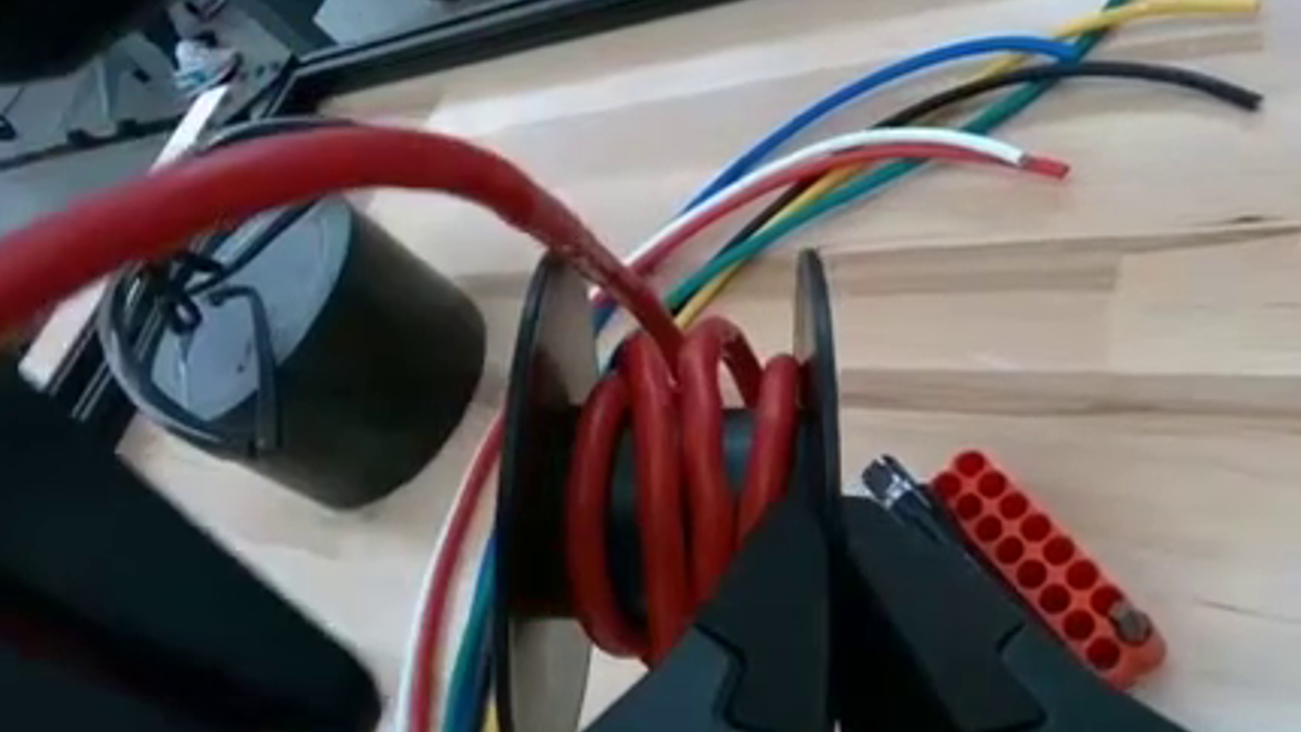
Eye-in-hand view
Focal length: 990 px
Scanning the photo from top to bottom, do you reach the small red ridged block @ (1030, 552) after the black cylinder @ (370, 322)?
yes
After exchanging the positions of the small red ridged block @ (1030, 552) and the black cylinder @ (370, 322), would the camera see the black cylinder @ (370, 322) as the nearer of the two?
yes
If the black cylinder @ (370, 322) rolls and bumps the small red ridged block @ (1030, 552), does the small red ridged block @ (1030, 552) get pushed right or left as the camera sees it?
right
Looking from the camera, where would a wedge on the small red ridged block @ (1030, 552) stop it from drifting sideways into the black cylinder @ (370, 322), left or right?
left
